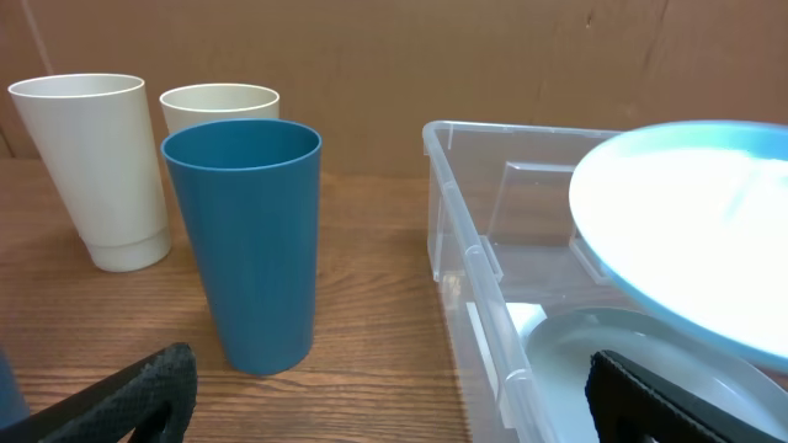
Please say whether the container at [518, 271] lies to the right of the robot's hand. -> Yep
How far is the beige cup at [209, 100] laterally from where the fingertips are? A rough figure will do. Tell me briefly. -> Close to 16 cm left.
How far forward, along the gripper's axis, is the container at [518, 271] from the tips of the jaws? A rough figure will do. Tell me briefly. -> Approximately 29 cm.
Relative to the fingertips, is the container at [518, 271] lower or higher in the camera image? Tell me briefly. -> The container at [518, 271] is higher in the camera image.
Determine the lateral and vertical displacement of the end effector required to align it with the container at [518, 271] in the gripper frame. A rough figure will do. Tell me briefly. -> Move the gripper 13 cm right and 16 cm down.
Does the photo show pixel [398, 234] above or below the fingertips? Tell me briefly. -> In the photo, pixel [398, 234] is above the fingertips.
